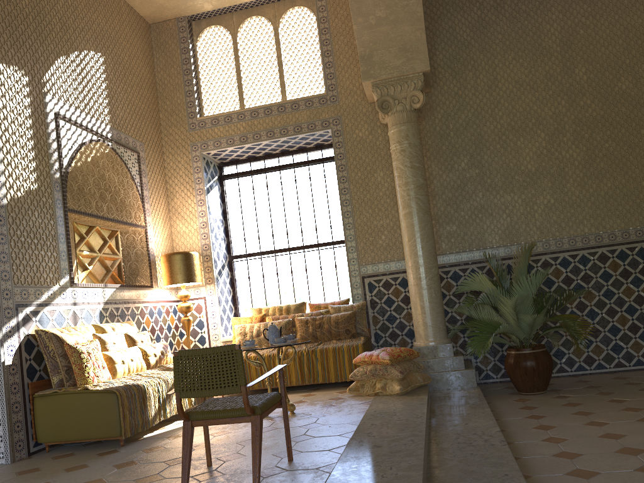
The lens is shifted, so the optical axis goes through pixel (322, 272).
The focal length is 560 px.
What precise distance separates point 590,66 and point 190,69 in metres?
7.95

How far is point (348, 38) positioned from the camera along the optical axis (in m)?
11.2

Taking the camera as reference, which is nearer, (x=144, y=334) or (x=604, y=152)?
(x=144, y=334)

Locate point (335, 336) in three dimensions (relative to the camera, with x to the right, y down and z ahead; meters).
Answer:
(0.25, 1.17, 10.25)

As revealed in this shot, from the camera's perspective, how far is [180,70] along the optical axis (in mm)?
11936

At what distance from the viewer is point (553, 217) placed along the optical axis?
1034cm

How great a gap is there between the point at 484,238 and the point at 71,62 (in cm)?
783

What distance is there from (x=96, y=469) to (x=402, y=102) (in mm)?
7649

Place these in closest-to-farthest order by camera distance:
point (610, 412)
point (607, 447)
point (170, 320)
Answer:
point (607, 447)
point (610, 412)
point (170, 320)

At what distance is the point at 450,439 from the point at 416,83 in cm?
640

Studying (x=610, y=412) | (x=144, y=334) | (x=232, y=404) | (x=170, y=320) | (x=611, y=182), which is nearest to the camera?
(x=232, y=404)

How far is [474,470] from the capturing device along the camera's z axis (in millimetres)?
5005

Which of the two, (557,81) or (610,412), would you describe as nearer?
(610,412)

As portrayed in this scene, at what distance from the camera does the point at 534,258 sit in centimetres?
1037

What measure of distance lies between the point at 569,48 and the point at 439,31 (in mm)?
2421

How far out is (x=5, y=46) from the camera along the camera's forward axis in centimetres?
761

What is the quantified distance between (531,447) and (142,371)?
553 centimetres

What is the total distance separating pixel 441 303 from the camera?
9.93 metres

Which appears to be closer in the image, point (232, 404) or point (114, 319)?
point (232, 404)

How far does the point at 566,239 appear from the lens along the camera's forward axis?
1027cm

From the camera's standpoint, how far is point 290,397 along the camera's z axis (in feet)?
30.6

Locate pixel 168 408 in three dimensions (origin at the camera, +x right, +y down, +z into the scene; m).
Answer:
(-2.20, 1.94, 7.95)

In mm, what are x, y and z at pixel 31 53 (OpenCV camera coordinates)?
(-4234, -3201, 8123)
